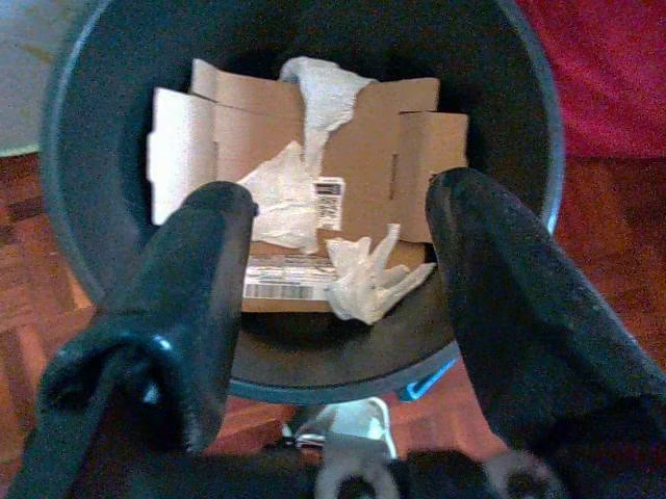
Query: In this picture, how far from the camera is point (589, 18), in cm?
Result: 29.9
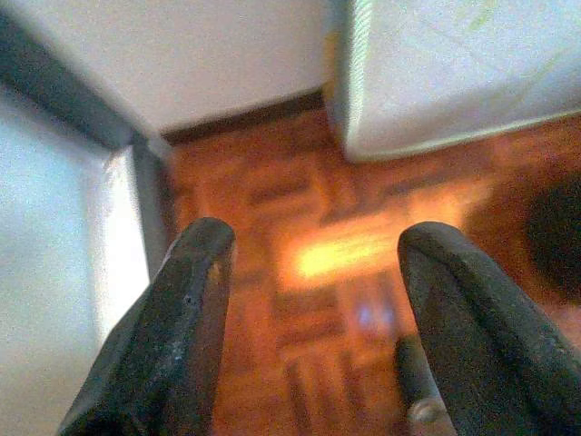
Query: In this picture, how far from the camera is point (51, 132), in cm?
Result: 56.5
